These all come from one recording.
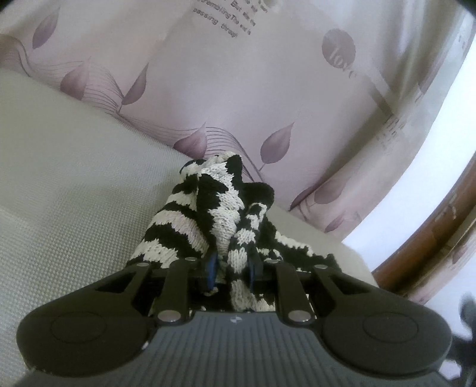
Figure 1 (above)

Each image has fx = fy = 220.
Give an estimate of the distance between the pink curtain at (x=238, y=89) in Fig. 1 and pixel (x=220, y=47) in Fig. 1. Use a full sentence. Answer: The vector from the pink curtain at (x=238, y=89) in Fig. 1 to pixel (x=220, y=47) in Fig. 1 has a length of 75 millimetres.
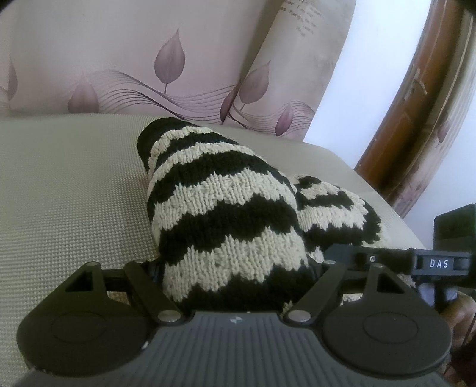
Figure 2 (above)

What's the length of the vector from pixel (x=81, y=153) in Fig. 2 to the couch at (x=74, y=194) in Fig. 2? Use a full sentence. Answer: The distance separating pixel (x=81, y=153) in Fig. 2 and the couch at (x=74, y=194) in Fig. 2 is roughly 67 millimetres.
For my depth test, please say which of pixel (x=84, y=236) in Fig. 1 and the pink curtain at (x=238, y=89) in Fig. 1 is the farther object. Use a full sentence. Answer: Seen from the camera, of pixel (x=84, y=236) in Fig. 1 and the pink curtain at (x=238, y=89) in Fig. 1 the further one is the pink curtain at (x=238, y=89) in Fig. 1.
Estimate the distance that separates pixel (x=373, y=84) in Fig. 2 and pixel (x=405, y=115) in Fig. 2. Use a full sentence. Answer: Measured point to point, pixel (x=373, y=84) in Fig. 2 and pixel (x=405, y=115) in Fig. 2 are 375 millimetres apart.
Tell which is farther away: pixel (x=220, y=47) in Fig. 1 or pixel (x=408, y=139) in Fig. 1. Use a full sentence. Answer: Of pixel (x=220, y=47) in Fig. 1 and pixel (x=408, y=139) in Fig. 1, the more distant from the viewpoint is pixel (x=408, y=139) in Fig. 1.
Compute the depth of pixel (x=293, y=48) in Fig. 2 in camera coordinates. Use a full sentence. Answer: Looking through the camera, pixel (x=293, y=48) in Fig. 2 is about 334 millimetres away.
